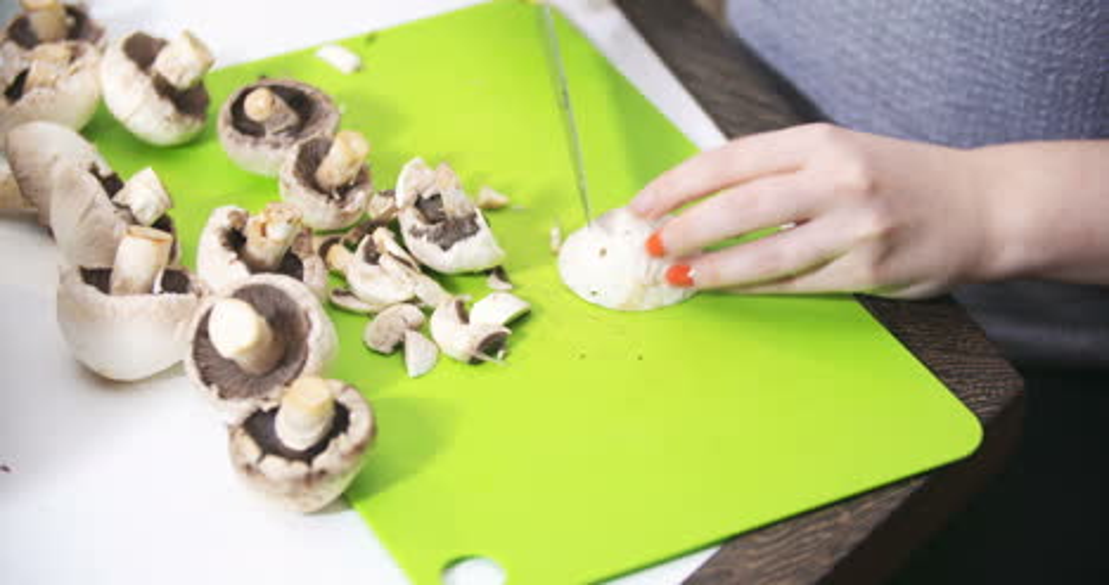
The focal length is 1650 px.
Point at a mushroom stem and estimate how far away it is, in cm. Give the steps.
Pixel: (245, 337)
Edge pixels: (214, 306), (273, 365)
Size in the image = √((273 - 214)² + (365 - 306)²) = 83 px
Real size ≈ 3.1 cm
Distance from the camera = focal length · real size / size in the image = 1650 · 3.1 / 83 = 61.6 cm
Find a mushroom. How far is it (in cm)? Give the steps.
Pixel: (129, 309)
Edge pixels: (86, 365), (171, 238)
Size in the image = √((171 - 86)² + (365 - 238)²) = 153 px
Real size ≈ 6.0 cm
Distance from the camera = focal length · real size / size in the image = 1650 · 6.0 / 153 = 64.7 cm
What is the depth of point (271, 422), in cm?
60.1
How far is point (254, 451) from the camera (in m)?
0.590
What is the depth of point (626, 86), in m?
0.812
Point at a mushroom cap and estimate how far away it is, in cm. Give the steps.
Pixel: (285, 325)
Edge pixels: (204, 389), (318, 301)
Size in the image = √((318 - 204)² + (389 - 301)²) = 144 px
Real size ≈ 5.4 cm
Distance from the camera = focal length · real size / size in the image = 1650 · 5.4 / 144 = 61.9 cm
